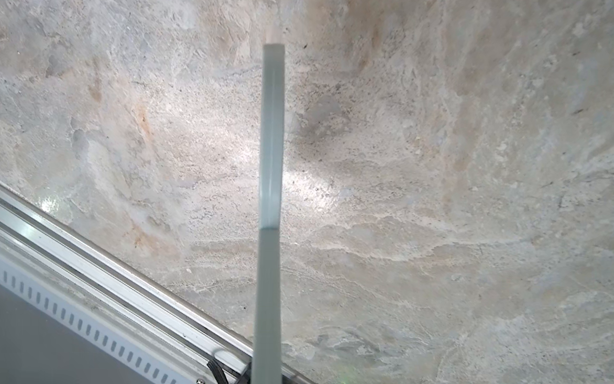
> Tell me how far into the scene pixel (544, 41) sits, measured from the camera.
Around 199 mm
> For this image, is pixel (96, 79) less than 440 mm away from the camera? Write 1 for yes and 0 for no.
1
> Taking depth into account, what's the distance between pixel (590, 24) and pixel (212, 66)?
Around 198 mm
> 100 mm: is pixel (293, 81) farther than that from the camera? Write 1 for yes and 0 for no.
1
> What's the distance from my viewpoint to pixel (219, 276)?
Around 298 mm
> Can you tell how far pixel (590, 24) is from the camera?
Around 194 mm
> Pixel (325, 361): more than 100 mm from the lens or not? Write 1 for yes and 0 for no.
1
